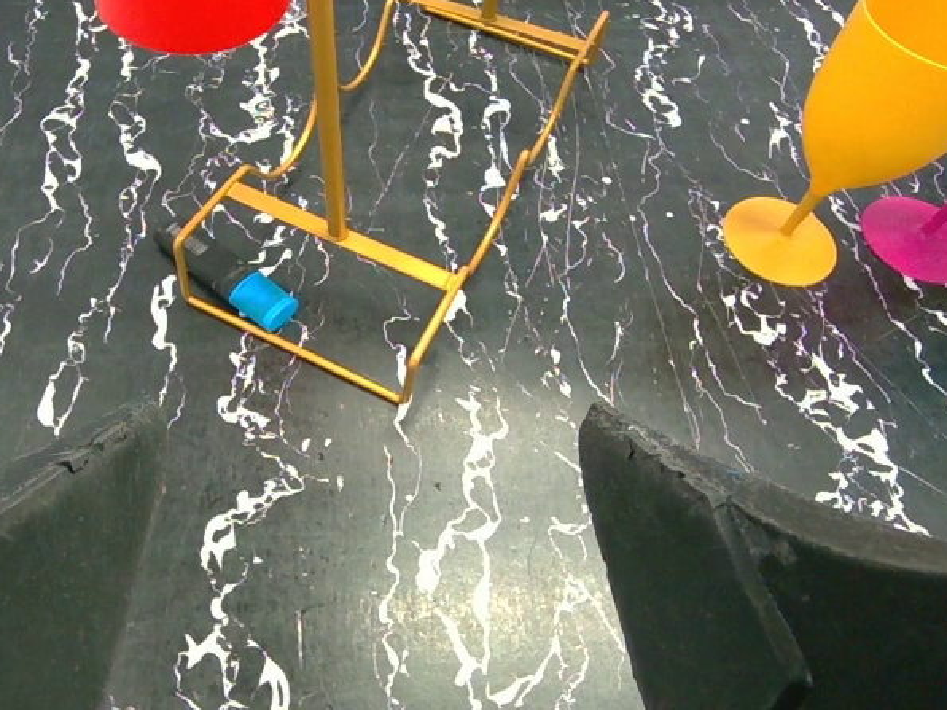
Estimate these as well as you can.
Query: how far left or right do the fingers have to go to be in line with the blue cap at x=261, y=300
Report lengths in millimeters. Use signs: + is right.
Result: -68
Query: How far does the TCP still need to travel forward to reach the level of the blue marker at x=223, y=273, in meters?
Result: 0.208
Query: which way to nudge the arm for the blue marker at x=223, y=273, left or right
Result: left
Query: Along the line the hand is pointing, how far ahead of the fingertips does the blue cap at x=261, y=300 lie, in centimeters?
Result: 19.0
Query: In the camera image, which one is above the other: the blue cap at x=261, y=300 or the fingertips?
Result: the blue cap at x=261, y=300
